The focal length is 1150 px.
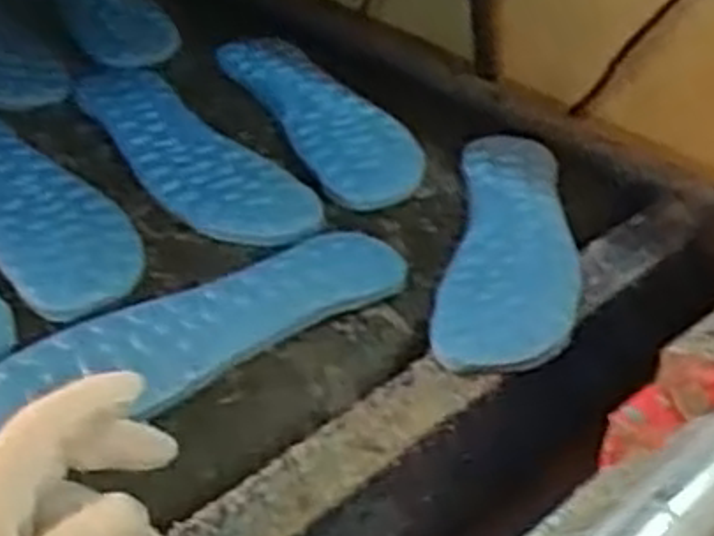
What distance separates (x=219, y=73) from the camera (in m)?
0.905

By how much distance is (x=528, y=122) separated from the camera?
0.848 meters

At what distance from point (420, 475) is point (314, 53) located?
1.415ft

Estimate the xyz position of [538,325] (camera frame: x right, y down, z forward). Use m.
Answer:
(0.102, 0.032, 0.640)

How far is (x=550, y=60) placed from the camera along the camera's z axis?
97.0 centimetres

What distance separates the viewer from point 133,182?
783 mm

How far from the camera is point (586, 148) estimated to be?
0.811 m

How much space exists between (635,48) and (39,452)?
0.504m

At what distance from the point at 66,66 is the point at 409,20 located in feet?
0.916

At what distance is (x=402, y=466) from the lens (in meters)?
0.590

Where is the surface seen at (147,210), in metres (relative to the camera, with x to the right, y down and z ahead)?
(-0.135, -0.037, 0.765)

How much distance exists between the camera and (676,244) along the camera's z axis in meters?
0.737

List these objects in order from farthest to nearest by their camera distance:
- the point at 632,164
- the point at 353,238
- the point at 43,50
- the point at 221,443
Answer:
the point at 43,50, the point at 632,164, the point at 353,238, the point at 221,443

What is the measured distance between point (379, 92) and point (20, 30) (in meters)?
0.295

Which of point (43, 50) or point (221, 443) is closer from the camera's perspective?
point (221, 443)

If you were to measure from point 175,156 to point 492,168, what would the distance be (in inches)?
8.53

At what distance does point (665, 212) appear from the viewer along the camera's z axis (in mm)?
770

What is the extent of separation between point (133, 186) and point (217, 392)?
0.693ft

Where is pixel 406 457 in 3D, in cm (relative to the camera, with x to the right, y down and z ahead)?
(2.5, 9.7, 58.9)

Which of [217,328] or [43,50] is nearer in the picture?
[217,328]

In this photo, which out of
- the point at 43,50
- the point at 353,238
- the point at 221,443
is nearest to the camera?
the point at 221,443

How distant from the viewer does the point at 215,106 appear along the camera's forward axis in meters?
0.905

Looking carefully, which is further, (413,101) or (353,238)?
(413,101)
